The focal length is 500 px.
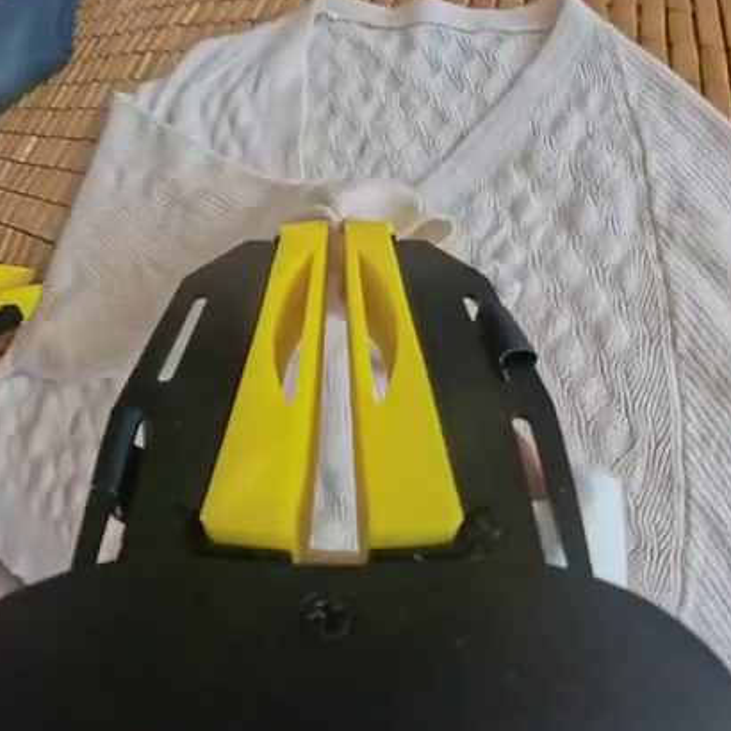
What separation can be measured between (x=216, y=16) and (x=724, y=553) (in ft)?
2.158

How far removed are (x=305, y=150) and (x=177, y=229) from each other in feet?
0.414

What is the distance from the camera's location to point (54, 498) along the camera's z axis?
373mm

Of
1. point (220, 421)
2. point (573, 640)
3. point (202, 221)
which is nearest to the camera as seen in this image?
point (573, 640)

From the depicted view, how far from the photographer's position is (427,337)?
0.287 feet

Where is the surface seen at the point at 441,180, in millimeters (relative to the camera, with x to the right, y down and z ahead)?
(56, -129, 339)

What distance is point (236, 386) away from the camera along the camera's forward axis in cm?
7.9

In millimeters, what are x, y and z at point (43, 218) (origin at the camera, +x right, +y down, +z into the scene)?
(-352, -142, 461)

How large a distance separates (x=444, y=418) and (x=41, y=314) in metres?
0.456

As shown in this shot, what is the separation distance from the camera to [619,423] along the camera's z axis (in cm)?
27.6

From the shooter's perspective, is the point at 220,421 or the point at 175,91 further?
the point at 175,91

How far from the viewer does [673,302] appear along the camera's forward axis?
0.277 meters

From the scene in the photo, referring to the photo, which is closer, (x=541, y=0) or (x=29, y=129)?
(x=541, y=0)

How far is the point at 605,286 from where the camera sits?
293mm

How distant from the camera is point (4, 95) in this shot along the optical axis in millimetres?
525

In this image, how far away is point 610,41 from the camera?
30.7 centimetres

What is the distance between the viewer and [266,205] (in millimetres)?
362

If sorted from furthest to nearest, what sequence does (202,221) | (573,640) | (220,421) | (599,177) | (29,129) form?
(29,129)
(202,221)
(599,177)
(220,421)
(573,640)

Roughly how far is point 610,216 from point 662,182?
4.5 centimetres

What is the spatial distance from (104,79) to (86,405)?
0.403 metres

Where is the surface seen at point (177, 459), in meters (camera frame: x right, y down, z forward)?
(-0.027, 0.014, 0.070)

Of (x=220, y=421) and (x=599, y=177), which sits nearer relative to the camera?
(x=220, y=421)

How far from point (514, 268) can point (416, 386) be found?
25.3cm
